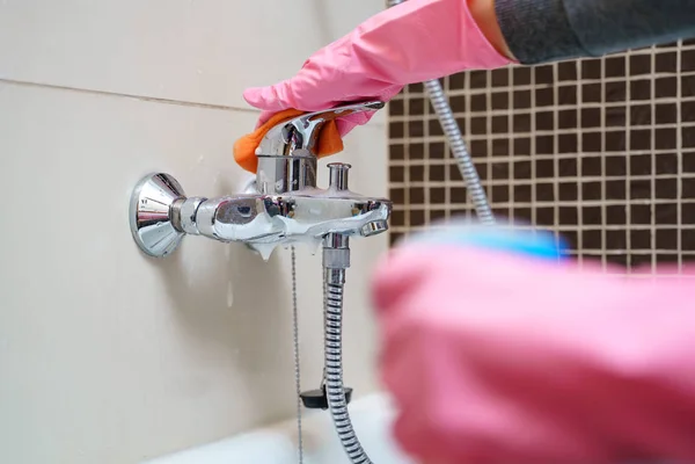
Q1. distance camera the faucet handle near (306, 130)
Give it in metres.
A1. The depth is 1.038 metres.

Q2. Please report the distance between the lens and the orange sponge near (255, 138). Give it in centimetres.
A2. About 106.0 centimetres.

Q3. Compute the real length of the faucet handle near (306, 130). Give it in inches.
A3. It's 4.3 inches long.

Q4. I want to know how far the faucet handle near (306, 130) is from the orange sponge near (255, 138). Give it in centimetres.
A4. I'd say 4.9 centimetres.

